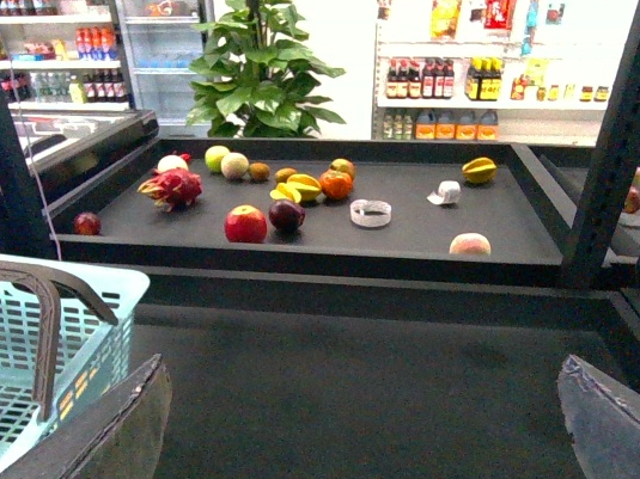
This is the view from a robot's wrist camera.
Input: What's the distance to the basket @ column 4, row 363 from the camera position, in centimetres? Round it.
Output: 67 centimeters.
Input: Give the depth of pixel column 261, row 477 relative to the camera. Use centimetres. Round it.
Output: 55 centimeters.
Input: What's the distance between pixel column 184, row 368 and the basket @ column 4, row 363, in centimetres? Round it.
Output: 26 centimeters.
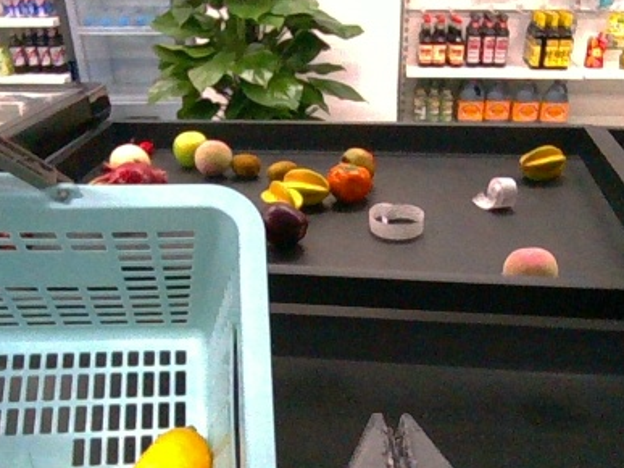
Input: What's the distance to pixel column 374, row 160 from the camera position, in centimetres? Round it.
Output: 137 centimeters.
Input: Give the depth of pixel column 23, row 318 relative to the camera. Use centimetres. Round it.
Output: 52 centimeters.
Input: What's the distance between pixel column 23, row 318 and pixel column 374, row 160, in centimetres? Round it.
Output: 95 centimeters.
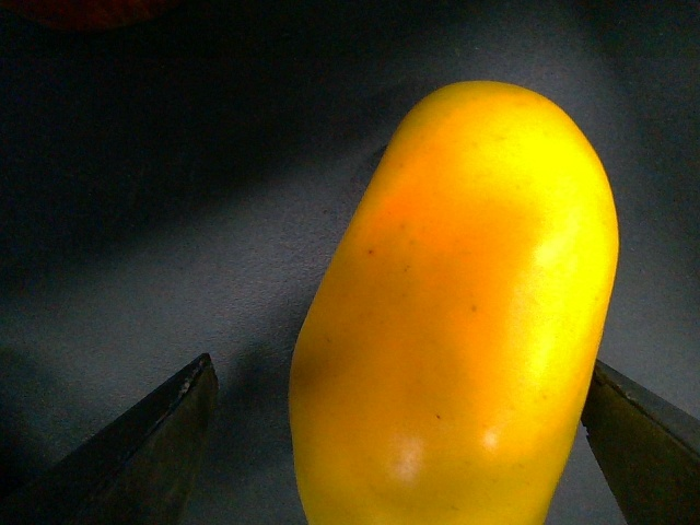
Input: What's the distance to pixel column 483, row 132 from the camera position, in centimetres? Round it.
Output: 8 centimeters.
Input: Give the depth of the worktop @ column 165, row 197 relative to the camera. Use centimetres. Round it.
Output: 13 centimeters.
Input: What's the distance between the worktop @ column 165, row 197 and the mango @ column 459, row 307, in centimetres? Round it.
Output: 9 centimeters.
